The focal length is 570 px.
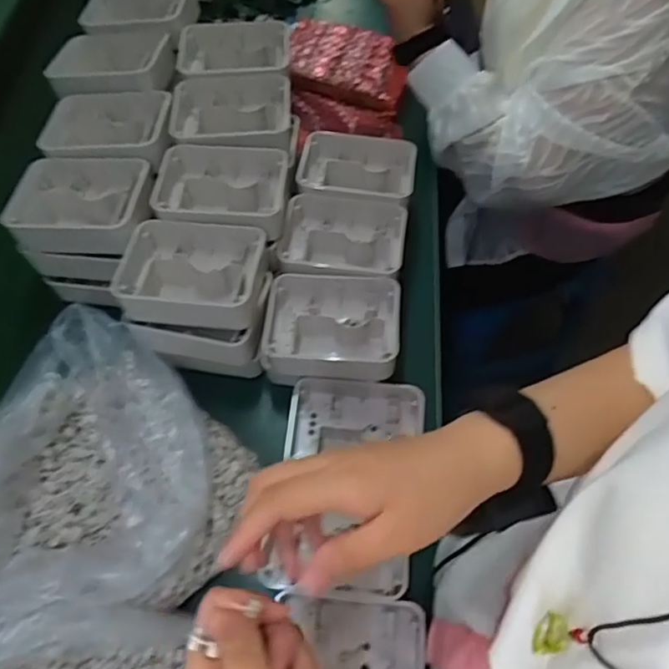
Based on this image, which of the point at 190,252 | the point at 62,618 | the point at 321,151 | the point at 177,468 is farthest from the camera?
the point at 321,151

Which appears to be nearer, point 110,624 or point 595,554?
point 595,554

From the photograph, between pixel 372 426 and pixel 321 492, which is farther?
pixel 372 426

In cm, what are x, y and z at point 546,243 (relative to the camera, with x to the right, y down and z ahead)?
(31.6, -13.6, 84.5)

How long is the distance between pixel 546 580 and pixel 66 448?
1.506 feet

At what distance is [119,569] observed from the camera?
0.43 m

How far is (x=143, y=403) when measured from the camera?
1.684 ft

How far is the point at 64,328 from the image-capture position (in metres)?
0.54

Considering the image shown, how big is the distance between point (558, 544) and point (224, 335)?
0.35m

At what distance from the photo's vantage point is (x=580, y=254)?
847mm

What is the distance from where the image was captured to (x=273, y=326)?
0.59 metres

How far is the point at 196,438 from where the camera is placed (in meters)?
0.51

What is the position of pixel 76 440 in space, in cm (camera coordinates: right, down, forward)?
(-25.3, 10.4, 55.3)

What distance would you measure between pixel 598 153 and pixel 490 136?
0.392 ft

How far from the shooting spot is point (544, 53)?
0.61 metres

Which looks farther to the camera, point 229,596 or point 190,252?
point 190,252

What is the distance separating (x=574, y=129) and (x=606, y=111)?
3.5cm

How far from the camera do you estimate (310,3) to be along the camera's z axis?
89.5 cm

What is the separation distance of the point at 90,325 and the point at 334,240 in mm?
261

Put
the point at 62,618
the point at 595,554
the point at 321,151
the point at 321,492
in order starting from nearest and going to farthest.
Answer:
the point at 595,554
the point at 321,492
the point at 62,618
the point at 321,151

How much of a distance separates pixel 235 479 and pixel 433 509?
0.28m

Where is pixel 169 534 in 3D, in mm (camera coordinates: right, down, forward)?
(-132, 160, 451)

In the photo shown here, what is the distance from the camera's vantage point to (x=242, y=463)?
53.7 cm
